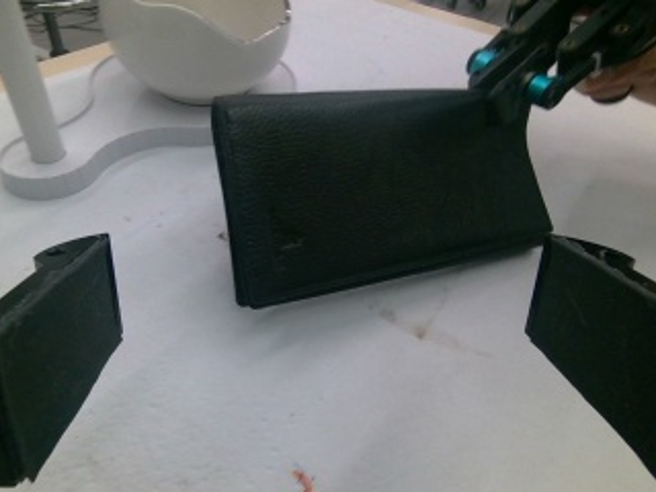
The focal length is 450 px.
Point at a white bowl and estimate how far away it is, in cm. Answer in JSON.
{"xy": [199, 48], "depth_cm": 28.1}
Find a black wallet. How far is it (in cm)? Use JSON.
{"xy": [380, 189], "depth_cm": 22.3}
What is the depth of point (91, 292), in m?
0.084
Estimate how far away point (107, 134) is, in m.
0.301
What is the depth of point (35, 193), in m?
0.266
